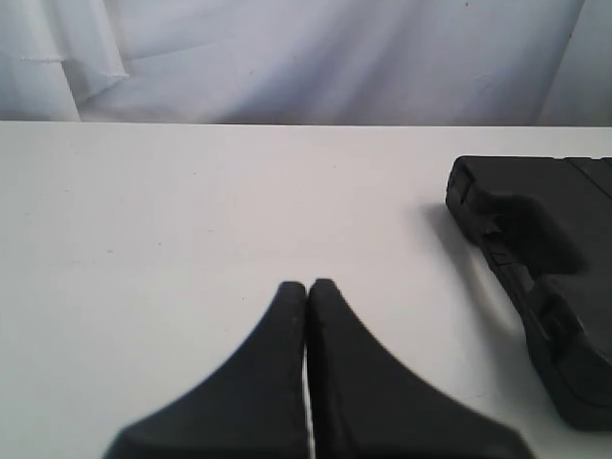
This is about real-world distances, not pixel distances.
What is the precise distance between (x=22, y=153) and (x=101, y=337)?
1.144ft

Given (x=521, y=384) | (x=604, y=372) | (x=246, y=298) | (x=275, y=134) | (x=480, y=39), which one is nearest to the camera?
(x=604, y=372)

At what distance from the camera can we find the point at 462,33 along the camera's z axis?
795 millimetres

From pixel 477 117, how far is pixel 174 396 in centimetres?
75.0

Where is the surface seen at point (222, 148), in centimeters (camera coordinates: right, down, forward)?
(-10.6, -10.3, 62.0)

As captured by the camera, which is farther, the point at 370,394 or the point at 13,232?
the point at 13,232

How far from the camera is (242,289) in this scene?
0.402 m

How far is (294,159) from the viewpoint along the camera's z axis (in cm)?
59.9

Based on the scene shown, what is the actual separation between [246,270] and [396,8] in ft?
1.806

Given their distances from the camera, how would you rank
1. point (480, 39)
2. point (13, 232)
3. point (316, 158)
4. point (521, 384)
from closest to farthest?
point (521, 384)
point (13, 232)
point (316, 158)
point (480, 39)

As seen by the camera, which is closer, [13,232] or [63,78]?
[13,232]

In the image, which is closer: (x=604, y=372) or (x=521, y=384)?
(x=604, y=372)

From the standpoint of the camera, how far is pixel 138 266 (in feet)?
1.389

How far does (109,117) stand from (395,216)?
1.908ft

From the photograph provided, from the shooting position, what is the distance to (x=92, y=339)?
0.357 meters

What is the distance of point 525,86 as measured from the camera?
0.846 metres

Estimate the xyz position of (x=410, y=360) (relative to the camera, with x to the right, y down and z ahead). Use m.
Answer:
(0.072, 0.091, 0.346)

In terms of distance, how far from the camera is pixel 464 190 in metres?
0.454

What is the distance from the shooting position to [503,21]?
0.787 m

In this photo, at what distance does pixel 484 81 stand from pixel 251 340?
0.863 meters

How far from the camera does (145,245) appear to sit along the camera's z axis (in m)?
0.449

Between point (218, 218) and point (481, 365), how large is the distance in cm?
27.2

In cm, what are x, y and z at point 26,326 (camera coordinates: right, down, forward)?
(-20.5, 7.1, 36.7)
